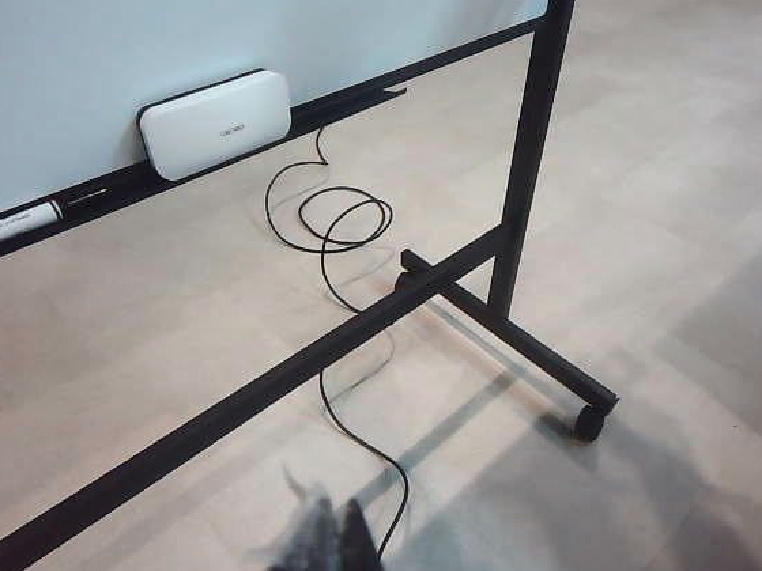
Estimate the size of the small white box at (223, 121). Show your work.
Real size ~ 13.0 cm
Opposite edges: (145, 148), (288, 100)
Size in the image = sqrt((288 - 145)**2 + (148 - 100)**2) = 151 px
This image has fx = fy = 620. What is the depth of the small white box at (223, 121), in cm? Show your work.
Distance from the camera = focal length * real size / size in the image = 620 * 13.0 / 151 = 53.4 cm
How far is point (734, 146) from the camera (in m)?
1.854
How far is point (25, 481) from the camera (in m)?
1.046
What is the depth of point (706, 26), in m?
2.548
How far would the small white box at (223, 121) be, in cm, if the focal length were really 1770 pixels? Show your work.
Distance from the camera = focal length * real size / size in the image = 1770 * 13.0 / 151 = 152.4 cm
